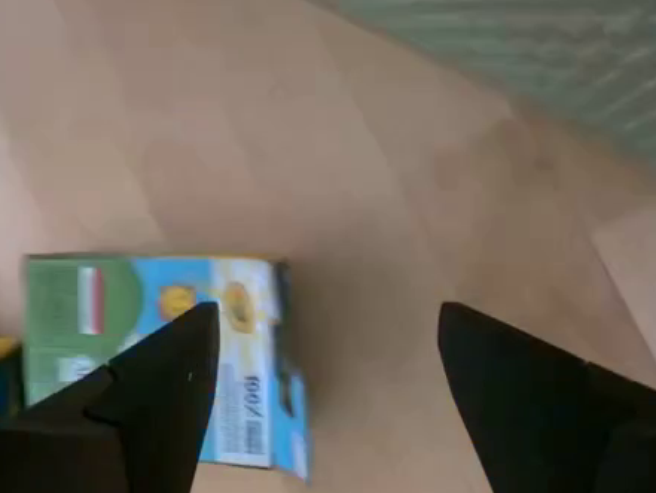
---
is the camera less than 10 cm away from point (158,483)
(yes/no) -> yes
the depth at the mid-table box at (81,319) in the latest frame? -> 16.8 cm
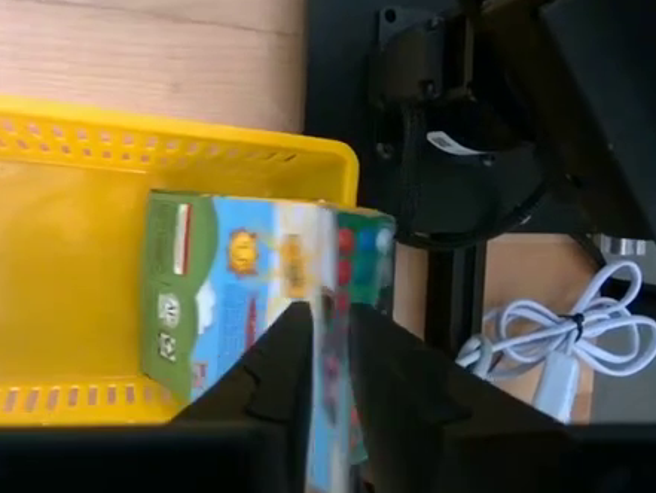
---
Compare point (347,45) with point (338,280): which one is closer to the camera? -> point (338,280)
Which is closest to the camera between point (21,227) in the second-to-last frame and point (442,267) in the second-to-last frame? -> point (442,267) in the second-to-last frame
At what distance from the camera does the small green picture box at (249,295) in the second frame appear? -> 13.0 cm
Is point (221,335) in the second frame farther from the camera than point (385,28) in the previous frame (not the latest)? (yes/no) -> no
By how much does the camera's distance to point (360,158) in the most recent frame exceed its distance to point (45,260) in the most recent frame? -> 3.0 cm
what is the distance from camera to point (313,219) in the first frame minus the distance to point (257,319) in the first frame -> 2.8 cm
